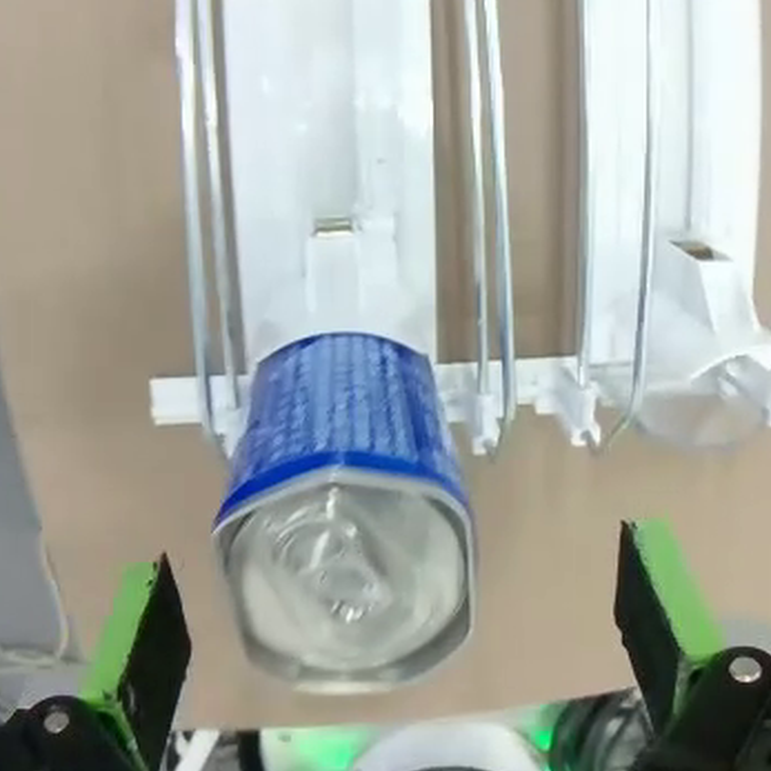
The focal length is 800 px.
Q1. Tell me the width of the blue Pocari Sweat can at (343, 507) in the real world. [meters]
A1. 0.046

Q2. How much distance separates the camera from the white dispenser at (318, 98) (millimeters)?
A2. 247

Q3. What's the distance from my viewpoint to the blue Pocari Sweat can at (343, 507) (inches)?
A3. 5.5

